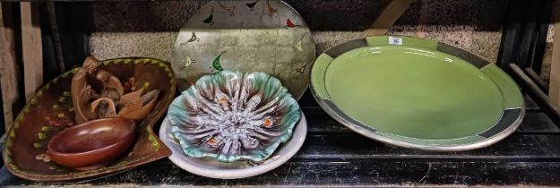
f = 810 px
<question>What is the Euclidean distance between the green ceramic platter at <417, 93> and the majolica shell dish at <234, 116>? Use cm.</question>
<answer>About 32.7 cm</answer>
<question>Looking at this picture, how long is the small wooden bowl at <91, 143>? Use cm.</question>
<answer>About 14.4 cm</answer>
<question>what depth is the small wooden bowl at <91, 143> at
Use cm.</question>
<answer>About 134.5 cm</answer>
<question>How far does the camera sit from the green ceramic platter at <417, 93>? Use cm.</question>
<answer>About 144.6 cm</answer>
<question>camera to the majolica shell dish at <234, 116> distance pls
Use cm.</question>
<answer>About 141.8 cm</answer>
